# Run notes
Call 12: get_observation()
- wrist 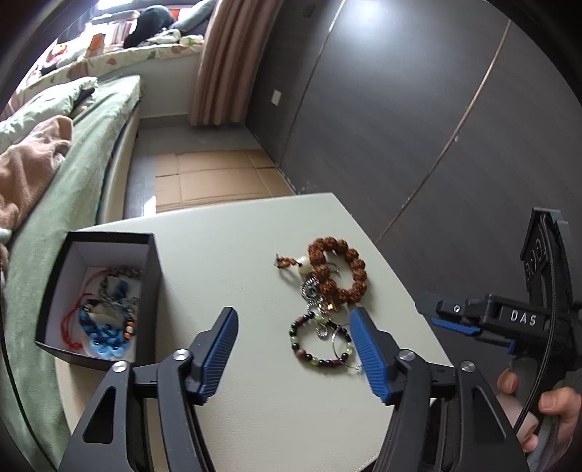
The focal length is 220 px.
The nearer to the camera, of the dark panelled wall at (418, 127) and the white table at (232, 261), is the white table.
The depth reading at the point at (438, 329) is fifty-six centimetres.
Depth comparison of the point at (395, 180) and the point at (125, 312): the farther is the point at (395, 180).
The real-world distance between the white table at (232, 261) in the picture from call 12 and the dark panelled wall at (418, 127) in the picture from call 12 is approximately sixty-three centimetres.
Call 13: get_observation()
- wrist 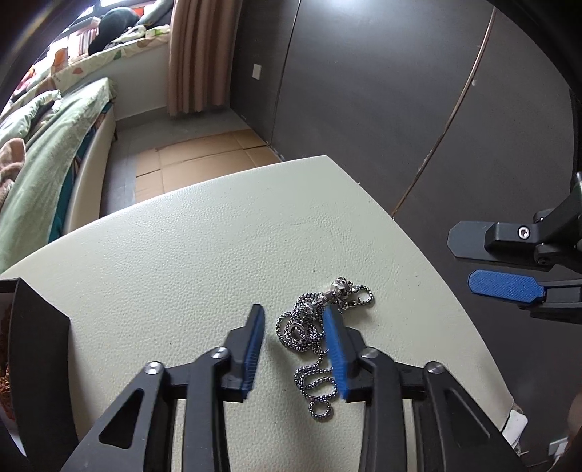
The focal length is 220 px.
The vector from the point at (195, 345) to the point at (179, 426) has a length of five centimetres.
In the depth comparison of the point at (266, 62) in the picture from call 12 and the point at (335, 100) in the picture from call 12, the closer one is the point at (335, 100) in the picture from call 12.
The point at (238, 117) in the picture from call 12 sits one hundred thirty-nine centimetres from the camera.
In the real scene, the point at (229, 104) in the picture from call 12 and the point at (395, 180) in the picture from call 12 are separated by one hundred thirty centimetres, point to point.
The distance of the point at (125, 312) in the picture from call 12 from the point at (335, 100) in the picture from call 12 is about ninety-five centimetres.
